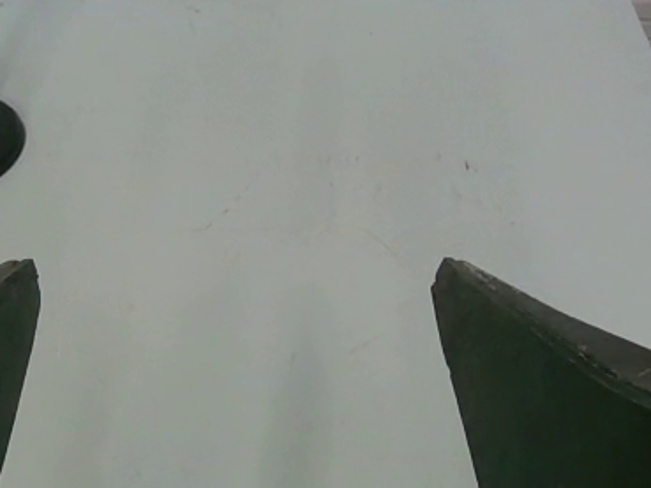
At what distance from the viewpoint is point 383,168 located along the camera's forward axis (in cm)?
54.0

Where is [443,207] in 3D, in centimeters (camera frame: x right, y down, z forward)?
(8.5, -2.8, 51.8)

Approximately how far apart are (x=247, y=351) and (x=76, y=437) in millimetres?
118

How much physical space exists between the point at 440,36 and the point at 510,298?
556 mm

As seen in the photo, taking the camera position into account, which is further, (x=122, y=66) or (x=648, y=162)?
(x=122, y=66)

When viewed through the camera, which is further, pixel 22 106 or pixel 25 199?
pixel 22 106

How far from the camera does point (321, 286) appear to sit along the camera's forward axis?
1.564 ft

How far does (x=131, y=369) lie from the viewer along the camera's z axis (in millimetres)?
440

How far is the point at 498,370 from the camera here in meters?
0.120

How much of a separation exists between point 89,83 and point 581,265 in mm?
434

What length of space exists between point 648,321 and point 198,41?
0.438 m

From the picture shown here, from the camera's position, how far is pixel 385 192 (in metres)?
0.526

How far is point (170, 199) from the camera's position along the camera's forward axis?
52.2 centimetres

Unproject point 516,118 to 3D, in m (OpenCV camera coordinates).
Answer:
(0.152, -0.102, 0.572)

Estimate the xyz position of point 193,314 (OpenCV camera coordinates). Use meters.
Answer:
(-0.090, 0.048, 0.464)

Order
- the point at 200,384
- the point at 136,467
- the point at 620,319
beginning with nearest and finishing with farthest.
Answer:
1. the point at 136,467
2. the point at 200,384
3. the point at 620,319

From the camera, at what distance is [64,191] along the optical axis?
528 mm

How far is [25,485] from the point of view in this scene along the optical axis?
1.297 ft

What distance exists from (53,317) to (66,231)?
0.075m

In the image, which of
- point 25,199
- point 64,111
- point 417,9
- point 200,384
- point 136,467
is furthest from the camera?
point 417,9

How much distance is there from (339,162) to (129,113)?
0.625 feet

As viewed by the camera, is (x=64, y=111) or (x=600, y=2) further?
(x=600, y=2)

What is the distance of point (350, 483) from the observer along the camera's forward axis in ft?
1.315
